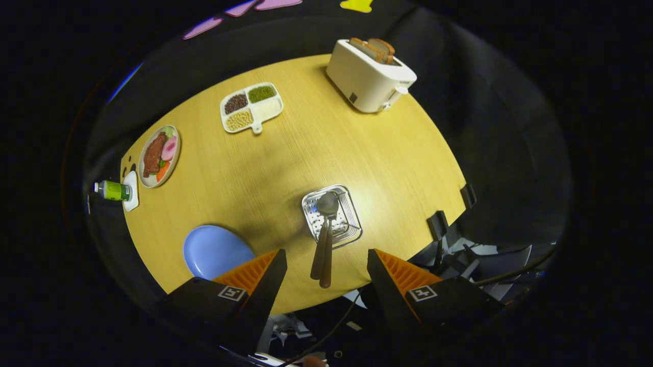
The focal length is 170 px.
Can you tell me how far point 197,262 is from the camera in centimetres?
26.4

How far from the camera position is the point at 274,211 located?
1.059 feet

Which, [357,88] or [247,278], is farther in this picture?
[357,88]

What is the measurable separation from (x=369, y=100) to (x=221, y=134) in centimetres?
35.1

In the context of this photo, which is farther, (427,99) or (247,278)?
(427,99)

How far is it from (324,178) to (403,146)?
0.740 ft

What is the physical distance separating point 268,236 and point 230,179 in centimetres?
16.1

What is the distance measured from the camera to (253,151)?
12.95 inches

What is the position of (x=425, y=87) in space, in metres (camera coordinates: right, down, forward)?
(0.493, -0.608, 0.597)

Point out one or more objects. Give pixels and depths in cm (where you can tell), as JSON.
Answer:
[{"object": "desk", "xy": [285, 168], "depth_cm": 33.6}, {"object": "blue plate", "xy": [214, 251], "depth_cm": 28.1}, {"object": "white toaster", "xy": [370, 73], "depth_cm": 23.1}, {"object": "white divided tray", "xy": [252, 108], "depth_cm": 32.3}, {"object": "wire holder", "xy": [332, 215]}, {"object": "fork", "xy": [318, 252]}]

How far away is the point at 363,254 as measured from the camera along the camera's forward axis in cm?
34.0

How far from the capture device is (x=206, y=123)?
31.4cm

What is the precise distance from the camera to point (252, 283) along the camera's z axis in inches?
3.18

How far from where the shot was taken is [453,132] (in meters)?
0.586

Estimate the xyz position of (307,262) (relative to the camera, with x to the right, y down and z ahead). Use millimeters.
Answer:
(-47, 175, 320)

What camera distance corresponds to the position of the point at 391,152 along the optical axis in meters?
0.376

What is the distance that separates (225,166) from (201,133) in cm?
14.5

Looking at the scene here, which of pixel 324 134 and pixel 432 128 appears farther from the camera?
pixel 432 128
